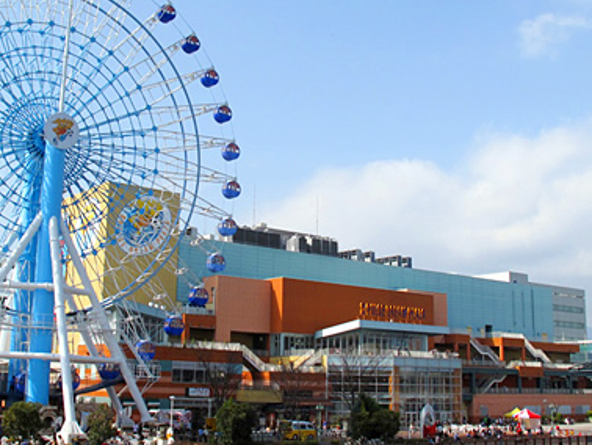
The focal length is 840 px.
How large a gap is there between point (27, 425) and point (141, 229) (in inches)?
668

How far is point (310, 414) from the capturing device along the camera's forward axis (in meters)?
79.6

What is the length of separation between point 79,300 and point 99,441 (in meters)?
28.2

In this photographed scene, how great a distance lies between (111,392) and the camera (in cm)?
5842

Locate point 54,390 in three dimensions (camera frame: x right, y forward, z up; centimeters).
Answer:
(-1874, 6376, -1306)

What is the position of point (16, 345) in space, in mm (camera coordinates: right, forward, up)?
(-21644, 63438, -9547)

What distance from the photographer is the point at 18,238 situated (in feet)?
177

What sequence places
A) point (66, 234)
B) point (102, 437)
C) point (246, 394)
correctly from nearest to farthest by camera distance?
point (102, 437), point (66, 234), point (246, 394)

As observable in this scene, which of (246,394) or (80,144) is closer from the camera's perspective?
(80,144)

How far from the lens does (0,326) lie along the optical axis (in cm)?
5253

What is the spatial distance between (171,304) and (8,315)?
12678mm

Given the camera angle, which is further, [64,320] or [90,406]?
[90,406]

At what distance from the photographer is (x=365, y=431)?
188 ft

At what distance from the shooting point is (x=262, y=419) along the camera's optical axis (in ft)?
230

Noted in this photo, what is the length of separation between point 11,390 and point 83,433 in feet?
40.3

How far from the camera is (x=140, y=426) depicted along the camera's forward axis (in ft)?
194

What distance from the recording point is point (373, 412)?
58431 millimetres

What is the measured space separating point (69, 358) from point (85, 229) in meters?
10.8

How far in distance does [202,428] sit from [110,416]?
17.7 m

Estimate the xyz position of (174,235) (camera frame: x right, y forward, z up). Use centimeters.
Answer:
(-868, 5926, -96)

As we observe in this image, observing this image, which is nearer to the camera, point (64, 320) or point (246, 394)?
point (64, 320)

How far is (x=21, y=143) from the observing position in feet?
175

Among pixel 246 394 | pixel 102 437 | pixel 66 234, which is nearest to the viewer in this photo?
pixel 102 437
